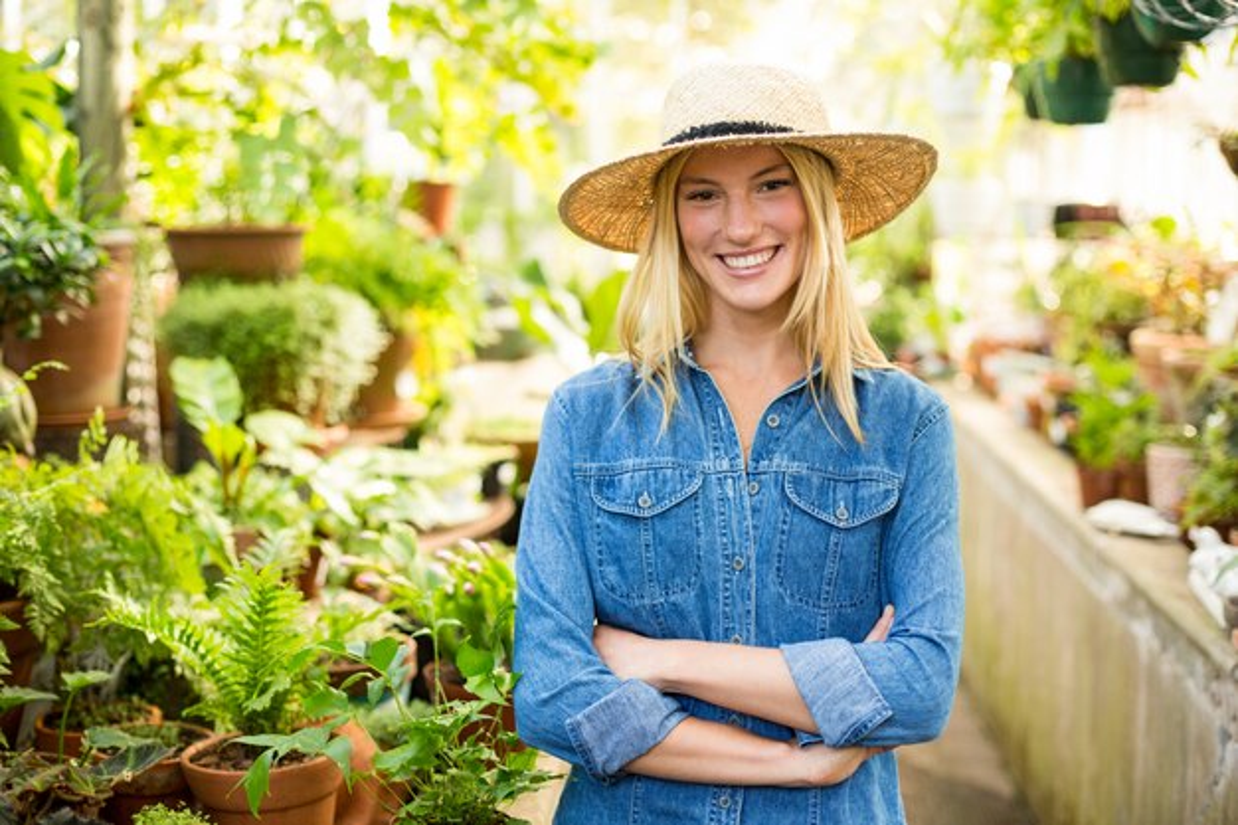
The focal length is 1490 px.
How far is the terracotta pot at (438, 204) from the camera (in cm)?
699.6
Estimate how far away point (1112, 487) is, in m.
4.07
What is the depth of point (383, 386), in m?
5.11
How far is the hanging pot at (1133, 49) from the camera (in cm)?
343.4
